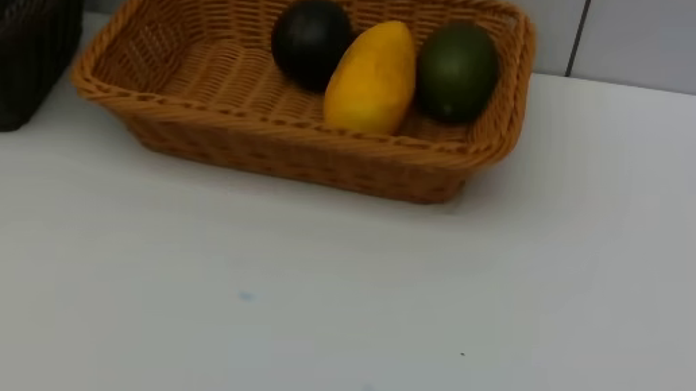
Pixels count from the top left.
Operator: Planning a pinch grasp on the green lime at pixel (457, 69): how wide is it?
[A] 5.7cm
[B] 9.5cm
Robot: [A]
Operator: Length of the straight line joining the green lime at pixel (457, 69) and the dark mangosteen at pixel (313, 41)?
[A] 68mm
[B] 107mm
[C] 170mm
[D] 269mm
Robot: [B]
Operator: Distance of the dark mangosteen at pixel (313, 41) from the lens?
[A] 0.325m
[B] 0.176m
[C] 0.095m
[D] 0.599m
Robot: [D]
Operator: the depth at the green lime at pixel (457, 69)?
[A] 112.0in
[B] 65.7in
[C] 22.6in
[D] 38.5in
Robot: [C]
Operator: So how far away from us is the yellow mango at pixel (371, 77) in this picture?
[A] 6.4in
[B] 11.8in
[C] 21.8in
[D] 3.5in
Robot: [C]
